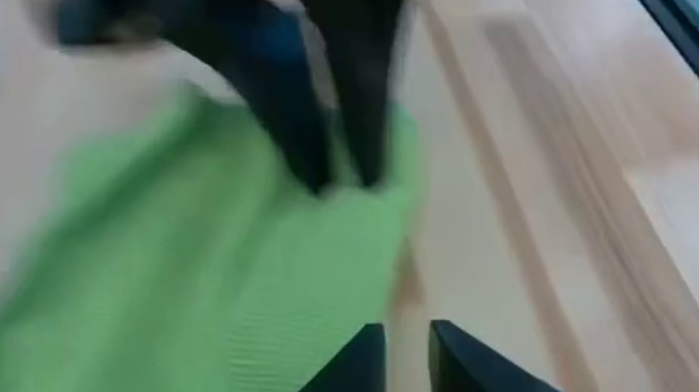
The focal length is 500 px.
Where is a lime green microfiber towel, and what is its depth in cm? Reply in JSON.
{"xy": [204, 277], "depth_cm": 18.5}
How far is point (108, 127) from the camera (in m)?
0.22
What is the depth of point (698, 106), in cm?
21.1
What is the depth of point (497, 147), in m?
0.21
